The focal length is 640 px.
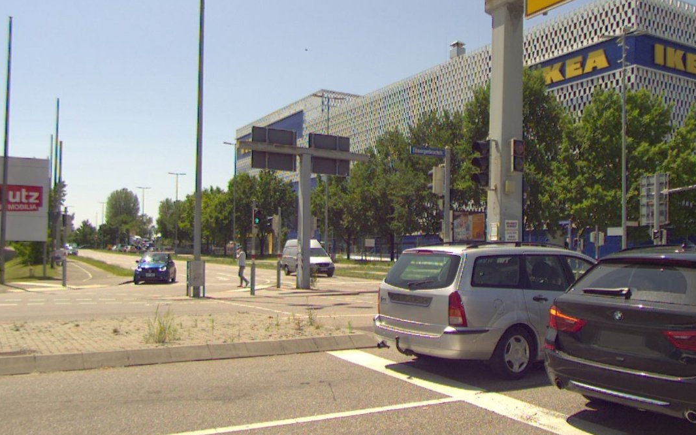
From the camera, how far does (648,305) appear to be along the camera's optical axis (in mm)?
4450

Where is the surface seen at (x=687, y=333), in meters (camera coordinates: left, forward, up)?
(-2.25, 4.25, -0.74)

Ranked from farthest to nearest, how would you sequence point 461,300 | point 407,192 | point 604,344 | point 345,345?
point 407,192, point 345,345, point 461,300, point 604,344

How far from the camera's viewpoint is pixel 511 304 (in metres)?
7.09

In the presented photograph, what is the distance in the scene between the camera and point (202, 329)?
907cm

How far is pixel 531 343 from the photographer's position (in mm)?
5179

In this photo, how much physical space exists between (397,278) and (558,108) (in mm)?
64228

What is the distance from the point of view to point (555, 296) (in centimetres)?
500

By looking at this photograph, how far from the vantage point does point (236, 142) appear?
27.0 meters

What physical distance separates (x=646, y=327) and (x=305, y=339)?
5.09m

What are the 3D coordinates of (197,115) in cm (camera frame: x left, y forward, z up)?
(545, 2340, 352)

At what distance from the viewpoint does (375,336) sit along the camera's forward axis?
7061mm

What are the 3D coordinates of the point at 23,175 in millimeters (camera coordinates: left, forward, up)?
(17005, 33825, 2110)

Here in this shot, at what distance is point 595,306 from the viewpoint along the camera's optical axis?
4744mm

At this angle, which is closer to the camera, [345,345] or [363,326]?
[363,326]

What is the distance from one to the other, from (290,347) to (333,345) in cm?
59

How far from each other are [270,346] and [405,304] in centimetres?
242

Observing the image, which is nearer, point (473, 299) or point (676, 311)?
point (676, 311)

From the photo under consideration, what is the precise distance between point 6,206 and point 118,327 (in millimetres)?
27953

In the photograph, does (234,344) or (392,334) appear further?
(234,344)

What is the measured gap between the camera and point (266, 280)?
98.0ft

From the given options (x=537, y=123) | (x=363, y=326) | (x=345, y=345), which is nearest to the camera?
(x=363, y=326)

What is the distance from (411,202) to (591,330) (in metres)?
67.4
